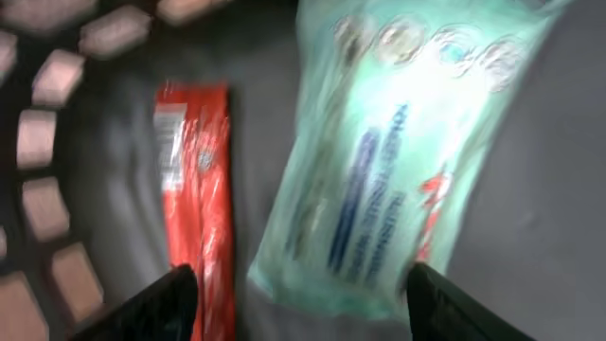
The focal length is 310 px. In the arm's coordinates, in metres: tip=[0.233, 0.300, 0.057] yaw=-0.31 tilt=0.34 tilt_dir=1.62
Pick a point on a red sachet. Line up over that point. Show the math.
Red sachet: at (190, 115)
Where the gripper would land: (313, 231)
Gap right in the picture ≈ -0.054 m
Gap up in the picture ≈ 0.051 m
Picture right, in the arm's axes = (cos(yaw), sin(yaw)) = (cos(-0.31), sin(-0.31)) = (0.952, -0.305)
Picture up, in the arm's axes = (-sin(yaw), cos(yaw)) = (0.305, 0.952)
Move = gap right × picture right + gap up × picture up = -0.054 × (0.952, -0.305) + 0.051 × (0.305, 0.952) = (-0.036, 0.065) m
Target = tip + move = (0.233, 0.300) + (-0.036, 0.065) = (0.197, 0.365) m
Distance to move = √((-0.036)² + 0.065²) = 0.074 m
Already lined up (within 0.02 m)? 0.074 ≥ 0.02, so no
